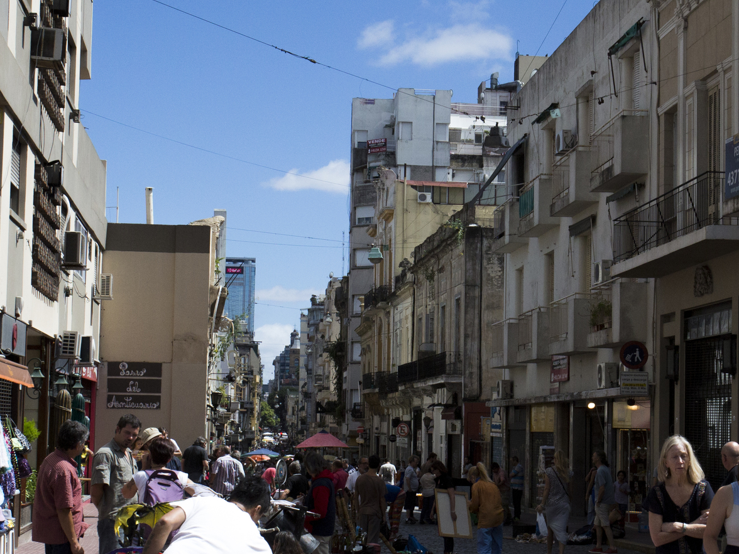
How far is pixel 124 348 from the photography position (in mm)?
39447

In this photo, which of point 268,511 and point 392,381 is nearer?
point 268,511

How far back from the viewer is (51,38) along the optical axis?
20.4 m

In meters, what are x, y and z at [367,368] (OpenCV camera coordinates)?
(-0.08, 4.59, 69.09)

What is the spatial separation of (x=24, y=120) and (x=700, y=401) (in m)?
12.5

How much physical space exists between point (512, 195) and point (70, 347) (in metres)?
16.1

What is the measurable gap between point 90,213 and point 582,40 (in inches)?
472

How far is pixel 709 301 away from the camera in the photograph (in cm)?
2339

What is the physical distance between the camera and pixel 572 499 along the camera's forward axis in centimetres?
3179

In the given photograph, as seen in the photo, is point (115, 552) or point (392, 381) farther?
point (392, 381)

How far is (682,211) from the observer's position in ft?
79.4

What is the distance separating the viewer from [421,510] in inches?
1312

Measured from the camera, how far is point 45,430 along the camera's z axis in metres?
26.3

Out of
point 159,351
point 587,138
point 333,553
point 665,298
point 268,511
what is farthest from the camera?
point 159,351

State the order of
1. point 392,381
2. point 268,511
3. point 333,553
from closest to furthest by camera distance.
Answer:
1. point 268,511
2. point 333,553
3. point 392,381

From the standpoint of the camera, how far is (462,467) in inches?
1732

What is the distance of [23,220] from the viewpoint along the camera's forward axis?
2046cm

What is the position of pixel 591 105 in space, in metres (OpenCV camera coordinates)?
(5.17, -4.00, 31.69)

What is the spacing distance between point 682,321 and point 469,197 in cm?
3107

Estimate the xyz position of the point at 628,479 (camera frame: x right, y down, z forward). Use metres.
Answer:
(5.30, 4.15, 27.63)

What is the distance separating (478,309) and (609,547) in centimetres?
2067

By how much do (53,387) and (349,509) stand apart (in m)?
7.20
